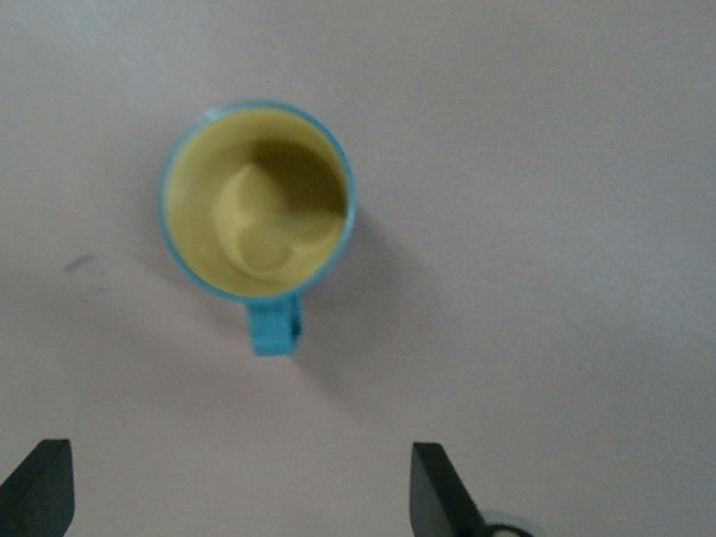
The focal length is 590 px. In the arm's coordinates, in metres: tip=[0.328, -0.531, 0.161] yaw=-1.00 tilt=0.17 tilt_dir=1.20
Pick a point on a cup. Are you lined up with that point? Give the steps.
Cup: pixel (254, 186)
Spot straight below the gripper: (291, 378)
Offset right in the image: about -0.019 m
Offset up in the image: about 0.108 m
Image right, in the arm's axes = (cos(yaw), sin(yaw)) = (cos(-1.00), sin(-1.00)) = (0.540, -0.841)
Image up, in the arm's axes = (-sin(yaw), cos(yaw)) = (0.841, 0.540)
Move = offset right * image right + offset up * image up = -0.019 * (0.540, -0.841) + 0.108 * (0.841, 0.540) = (0.081, 0.074) m
Target = tip + move = (0.328, -0.531) + (0.081, 0.074) = (0.409, -0.457) m
Length of the move = sqrt(0.081^2 + 0.074^2) = 0.110 m
Lined up (within 0.02 m)? 0.110 >= 0.02, so no
